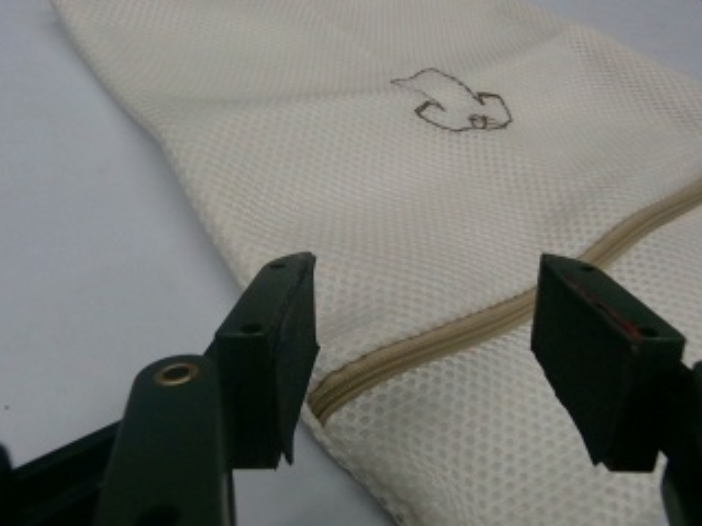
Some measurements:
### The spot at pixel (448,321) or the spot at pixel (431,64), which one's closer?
The spot at pixel (448,321).

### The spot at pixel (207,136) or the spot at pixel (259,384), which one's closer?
The spot at pixel (259,384).

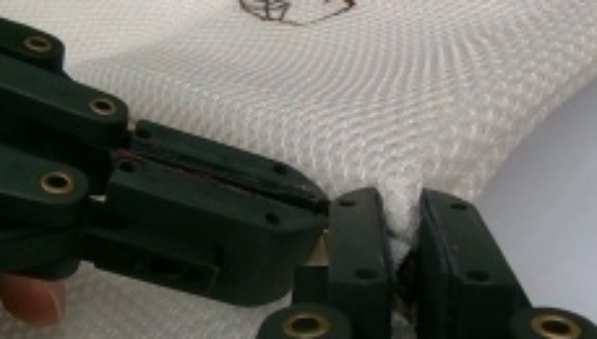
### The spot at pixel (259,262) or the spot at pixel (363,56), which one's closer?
The spot at pixel (259,262).

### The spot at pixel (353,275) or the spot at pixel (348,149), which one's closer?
The spot at pixel (353,275).

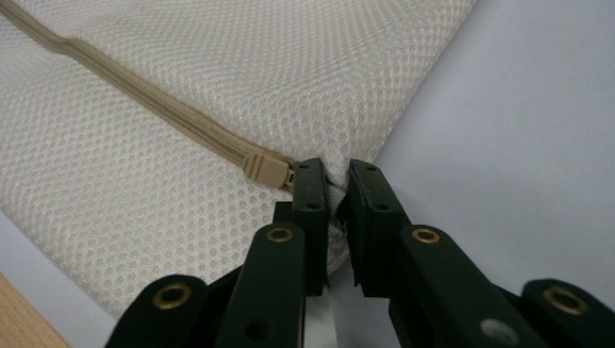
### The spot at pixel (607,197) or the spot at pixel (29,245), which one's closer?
The spot at pixel (607,197).

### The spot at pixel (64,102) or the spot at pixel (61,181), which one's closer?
The spot at pixel (61,181).

